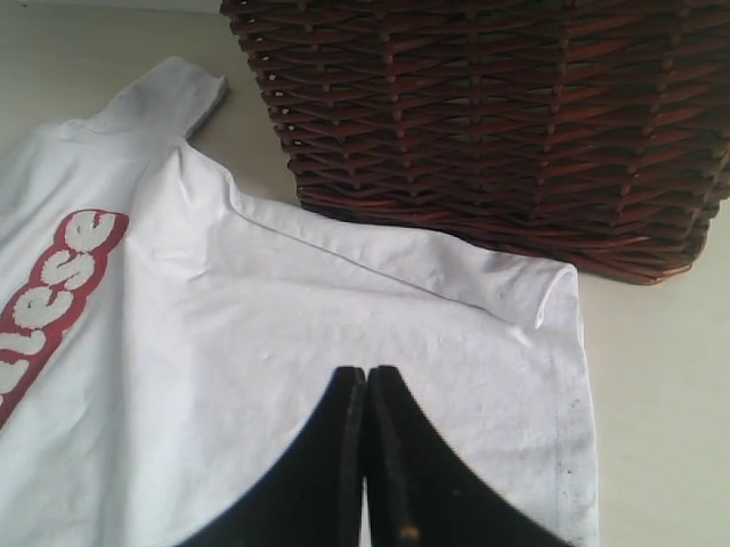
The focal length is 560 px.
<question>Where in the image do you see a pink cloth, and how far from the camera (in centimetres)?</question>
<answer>pink cloth not visible</answer>
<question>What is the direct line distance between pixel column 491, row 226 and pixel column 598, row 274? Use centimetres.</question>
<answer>8</answer>
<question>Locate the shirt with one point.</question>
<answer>column 286, row 296</answer>
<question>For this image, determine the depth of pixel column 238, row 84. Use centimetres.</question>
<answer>58</answer>
